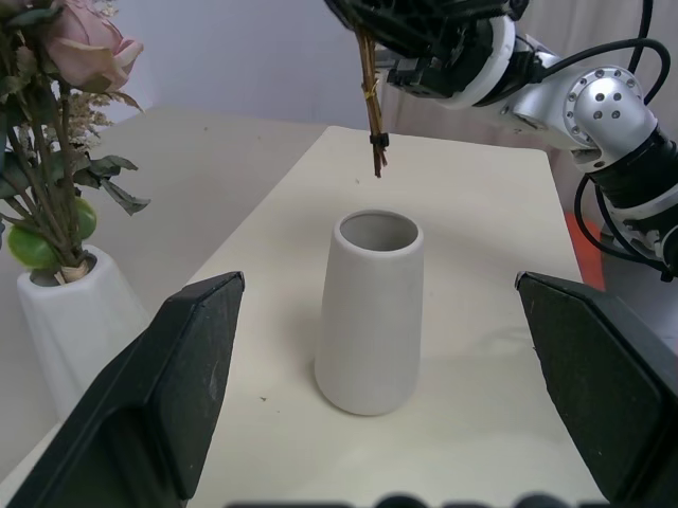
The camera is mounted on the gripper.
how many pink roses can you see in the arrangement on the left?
There is one pink rose visible.
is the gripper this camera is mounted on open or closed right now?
It's open, with the two black fingers spread wide apart.
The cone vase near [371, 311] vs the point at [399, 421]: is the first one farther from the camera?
no
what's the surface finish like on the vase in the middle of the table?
plain, smooth and matte
